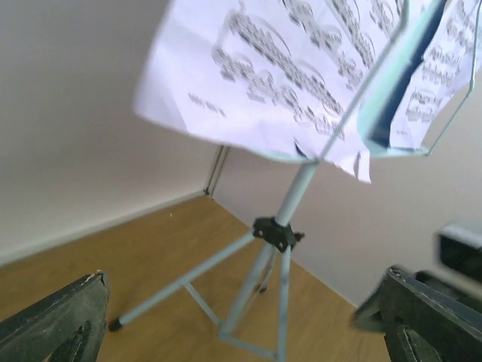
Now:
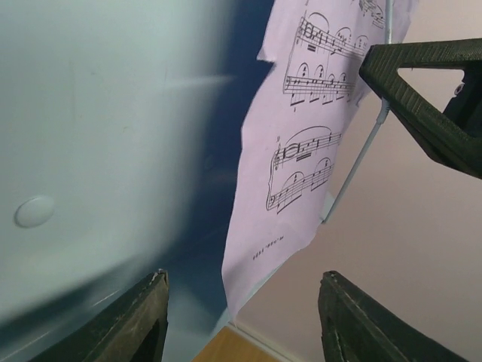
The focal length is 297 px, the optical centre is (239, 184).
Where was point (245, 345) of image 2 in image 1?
[328, 291]
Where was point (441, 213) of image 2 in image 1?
out of view
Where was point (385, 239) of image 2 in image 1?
[455, 215]
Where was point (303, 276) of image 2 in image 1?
[381, 242]
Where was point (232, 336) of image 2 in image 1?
[318, 283]
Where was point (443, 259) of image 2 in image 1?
out of view
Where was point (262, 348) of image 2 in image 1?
[341, 296]
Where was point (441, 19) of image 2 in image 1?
out of view
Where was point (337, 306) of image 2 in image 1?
on the gripper
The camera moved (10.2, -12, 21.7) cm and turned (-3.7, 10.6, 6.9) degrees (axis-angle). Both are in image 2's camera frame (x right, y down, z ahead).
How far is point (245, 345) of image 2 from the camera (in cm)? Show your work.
In image 1: (328, 291)
Lens distortion: small
With the camera's turn undone = (328, 291) rotated by (3.7, -10.6, -6.9) degrees = (280, 259)
Disparity in y = 259 - 345 = -86 px
Pixels from centre = 259 - 184 = 75 px
Depth = (focal length · move down - pixels from centre · move ahead) / disparity = (297 · (-12) - 75 · 21.7) / (-86) = (-3564 - 1627.5) / (-86) = -5191.5 / (-86) = 60.4 cm
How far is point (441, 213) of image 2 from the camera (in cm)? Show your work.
In image 1: out of view, so can't triangulate
Estimated depth ≈ 46.1 cm
